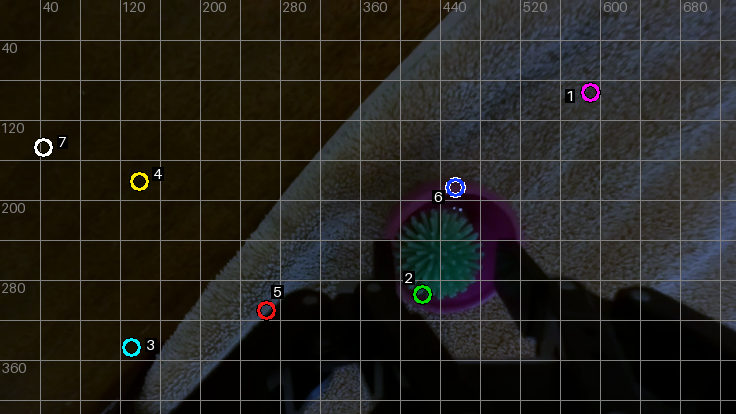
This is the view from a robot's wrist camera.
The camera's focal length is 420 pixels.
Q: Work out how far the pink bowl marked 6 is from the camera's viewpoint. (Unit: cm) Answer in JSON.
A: {"estimate_cm": 16.6}
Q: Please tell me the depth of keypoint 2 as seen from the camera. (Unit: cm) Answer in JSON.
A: {"estimate_cm": 18.3}
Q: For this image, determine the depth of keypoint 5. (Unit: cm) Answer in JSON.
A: {"estimate_cm": 20.7}
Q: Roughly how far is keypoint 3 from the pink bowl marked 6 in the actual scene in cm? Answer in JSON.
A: {"estimate_cm": 19.2}
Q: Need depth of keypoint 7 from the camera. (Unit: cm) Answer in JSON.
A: {"estimate_cm": 18.1}
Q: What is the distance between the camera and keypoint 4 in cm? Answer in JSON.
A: {"estimate_cm": 19.1}
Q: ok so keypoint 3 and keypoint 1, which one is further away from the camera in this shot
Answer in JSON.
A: {"estimate": "keypoint 3"}
